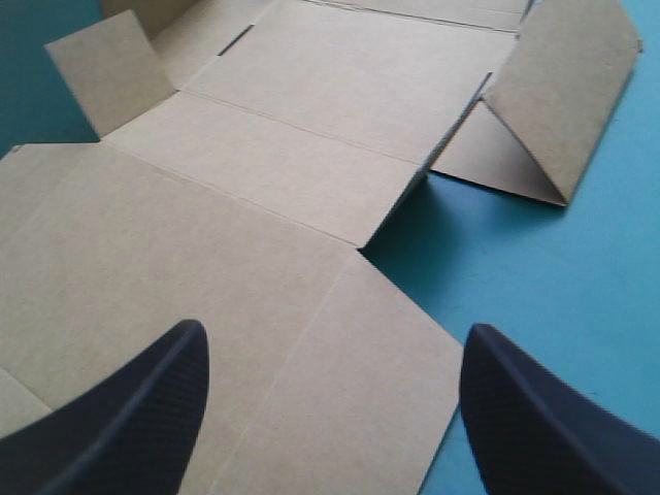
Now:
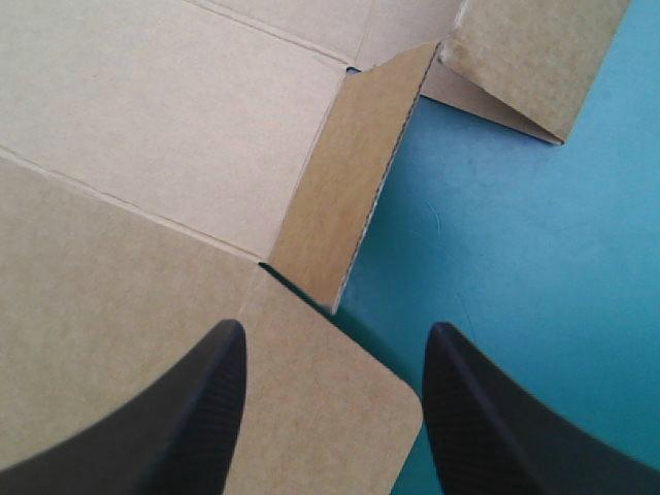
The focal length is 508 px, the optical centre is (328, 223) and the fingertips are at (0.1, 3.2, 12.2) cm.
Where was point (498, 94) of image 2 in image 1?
[521, 134]
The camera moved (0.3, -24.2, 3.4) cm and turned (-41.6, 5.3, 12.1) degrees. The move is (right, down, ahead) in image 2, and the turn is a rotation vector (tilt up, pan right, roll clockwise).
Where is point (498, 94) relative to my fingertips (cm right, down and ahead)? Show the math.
Match in image 1: (521, 134)
Lens distortion: small
Corrected for the turn = (521, 134) rotated by (41.6, -5.3, -12.1) degrees = (477, -469)
Disparity in y = -469 - 94 = -563 px
Pixels from centre = -469 - 223 = -692 px
Depth = (focal length * move down - pixels from centre * move ahead) / disparity = (508 * (-24.2) - (-692) * 3.4) / (-563) = (-12293.6 - (-2352.8)) / (-563) = -9940.8 / (-563) = 17.7 cm
Right of the camera = (x - centre x) * depth / focal length = (498 - 328) * 17.7 / 508 = 5.9 cm
Down from the camera = (y - centre y) * depth / focal length = (94 - 223) * 17.7 / 508 = -4.5 cm
From the fingertips = (right, down, depth) - fingertips = (5.9, -4.5, 17.7) - (0.1, 3.2, 12.2) = (5.8, -7.7, 5.5) cm
Is that point where the fingertips would close? no
